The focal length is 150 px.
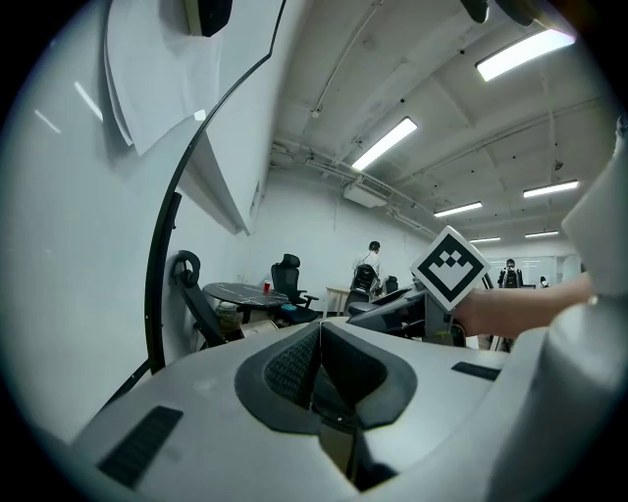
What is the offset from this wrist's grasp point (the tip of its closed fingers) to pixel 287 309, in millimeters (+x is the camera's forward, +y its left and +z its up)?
(1709, 403, -696)

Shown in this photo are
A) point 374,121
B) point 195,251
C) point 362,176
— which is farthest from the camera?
point 362,176

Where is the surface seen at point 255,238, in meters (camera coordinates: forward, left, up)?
(2.729, 1.197, 0.245)

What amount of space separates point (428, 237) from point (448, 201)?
1.649 meters

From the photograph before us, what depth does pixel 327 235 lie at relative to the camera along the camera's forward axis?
328.4 centimetres

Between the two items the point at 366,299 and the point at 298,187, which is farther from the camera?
the point at 298,187

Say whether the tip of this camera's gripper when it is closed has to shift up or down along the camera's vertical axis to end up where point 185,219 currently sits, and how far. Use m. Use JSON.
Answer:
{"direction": "up", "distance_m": 0.237}

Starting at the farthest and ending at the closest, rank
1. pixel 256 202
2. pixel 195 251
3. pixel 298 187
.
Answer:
pixel 298 187
pixel 256 202
pixel 195 251

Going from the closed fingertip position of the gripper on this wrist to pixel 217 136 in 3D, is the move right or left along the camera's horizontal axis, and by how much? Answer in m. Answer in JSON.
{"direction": "left", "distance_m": 0.446}

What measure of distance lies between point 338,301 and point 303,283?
91.8cm

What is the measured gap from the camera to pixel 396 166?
2.568m

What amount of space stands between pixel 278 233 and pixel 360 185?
6.421ft

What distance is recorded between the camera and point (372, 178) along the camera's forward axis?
2.731m

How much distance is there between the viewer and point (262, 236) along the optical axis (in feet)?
9.136

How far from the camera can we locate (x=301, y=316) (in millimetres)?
1684

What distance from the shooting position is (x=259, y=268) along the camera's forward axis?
107.06 inches

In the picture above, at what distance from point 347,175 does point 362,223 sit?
49.21 inches

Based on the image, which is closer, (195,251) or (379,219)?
(195,251)

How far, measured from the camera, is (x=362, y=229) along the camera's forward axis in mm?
3638

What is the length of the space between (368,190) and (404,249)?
2.353 meters

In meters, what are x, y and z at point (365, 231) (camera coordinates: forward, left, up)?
(3.668, -1.221, 0.501)

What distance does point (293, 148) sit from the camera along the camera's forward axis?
7.479ft

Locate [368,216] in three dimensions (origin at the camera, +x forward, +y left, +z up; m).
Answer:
(3.738, -1.337, 0.931)

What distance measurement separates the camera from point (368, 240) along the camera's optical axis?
3.683 m

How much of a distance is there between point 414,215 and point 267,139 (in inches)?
173.27

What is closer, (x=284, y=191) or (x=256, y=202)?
(x=256, y=202)

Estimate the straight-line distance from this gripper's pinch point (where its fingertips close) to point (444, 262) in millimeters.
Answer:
134
